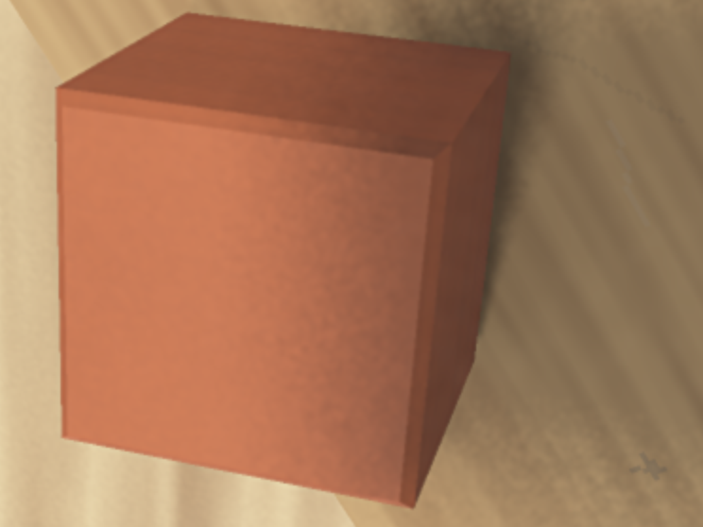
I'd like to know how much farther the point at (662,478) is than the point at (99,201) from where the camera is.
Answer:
0.026 m
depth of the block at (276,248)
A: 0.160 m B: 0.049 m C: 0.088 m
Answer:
C
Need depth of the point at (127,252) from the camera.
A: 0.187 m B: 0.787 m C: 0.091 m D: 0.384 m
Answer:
C
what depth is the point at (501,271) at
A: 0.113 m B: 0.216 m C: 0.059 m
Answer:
A
